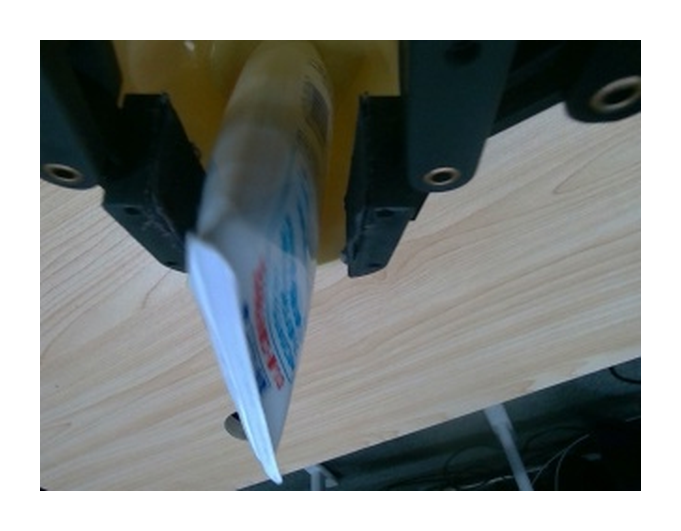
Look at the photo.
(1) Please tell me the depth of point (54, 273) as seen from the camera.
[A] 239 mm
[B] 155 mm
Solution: A
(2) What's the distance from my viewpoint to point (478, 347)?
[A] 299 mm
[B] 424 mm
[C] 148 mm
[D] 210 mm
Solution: A
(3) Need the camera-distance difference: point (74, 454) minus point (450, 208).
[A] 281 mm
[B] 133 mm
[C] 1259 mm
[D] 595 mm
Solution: B
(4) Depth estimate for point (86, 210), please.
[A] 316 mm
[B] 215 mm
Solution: B
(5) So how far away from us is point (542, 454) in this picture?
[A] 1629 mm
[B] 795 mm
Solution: A
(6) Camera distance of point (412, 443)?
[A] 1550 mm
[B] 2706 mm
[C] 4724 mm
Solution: A
